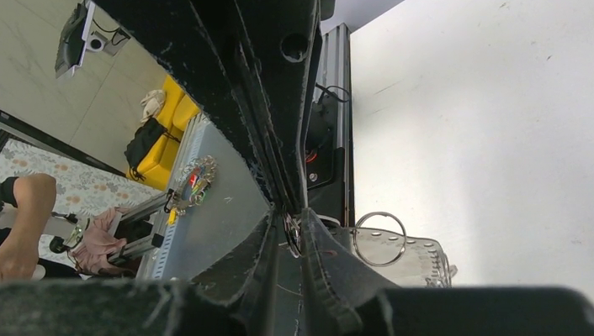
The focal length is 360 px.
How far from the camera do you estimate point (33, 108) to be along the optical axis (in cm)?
228.7

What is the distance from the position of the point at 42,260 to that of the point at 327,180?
80.2 cm

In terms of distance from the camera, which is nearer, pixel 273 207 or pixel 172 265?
pixel 273 207

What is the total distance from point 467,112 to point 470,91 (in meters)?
0.035

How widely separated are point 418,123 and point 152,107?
261.6cm

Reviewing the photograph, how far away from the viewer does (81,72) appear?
2.561m

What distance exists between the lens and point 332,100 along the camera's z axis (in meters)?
0.655

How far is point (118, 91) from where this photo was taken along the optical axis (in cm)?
274.3

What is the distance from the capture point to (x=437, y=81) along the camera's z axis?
52.4cm

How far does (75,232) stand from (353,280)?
113.2 cm

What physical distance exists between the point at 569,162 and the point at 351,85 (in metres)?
0.386

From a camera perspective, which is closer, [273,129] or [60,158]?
[273,129]

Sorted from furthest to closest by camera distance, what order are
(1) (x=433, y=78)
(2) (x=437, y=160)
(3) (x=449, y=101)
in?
(1) (x=433, y=78) > (3) (x=449, y=101) > (2) (x=437, y=160)

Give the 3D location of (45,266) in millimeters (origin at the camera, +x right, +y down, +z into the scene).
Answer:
(-631, 248, 892)

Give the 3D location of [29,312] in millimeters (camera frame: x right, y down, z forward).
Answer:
(-23, 13, 31)

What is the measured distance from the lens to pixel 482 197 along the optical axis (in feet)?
1.301

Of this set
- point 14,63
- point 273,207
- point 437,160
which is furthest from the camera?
point 14,63

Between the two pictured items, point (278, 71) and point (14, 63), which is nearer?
point (278, 71)

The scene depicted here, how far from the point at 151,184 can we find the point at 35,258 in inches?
71.70

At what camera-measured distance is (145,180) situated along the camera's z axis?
2512 millimetres

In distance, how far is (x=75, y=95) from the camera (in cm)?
249.4

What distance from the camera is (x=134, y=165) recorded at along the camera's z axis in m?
2.508

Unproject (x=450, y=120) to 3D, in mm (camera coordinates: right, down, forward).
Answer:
(200, -62, 476)
